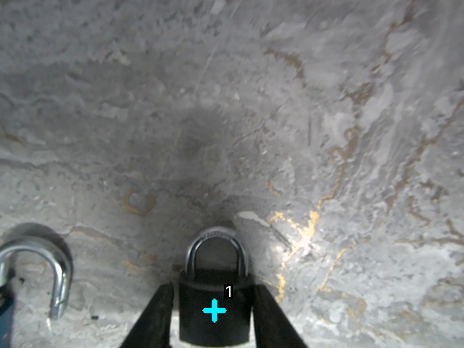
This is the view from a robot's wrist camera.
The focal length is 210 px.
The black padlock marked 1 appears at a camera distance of 9 cm.
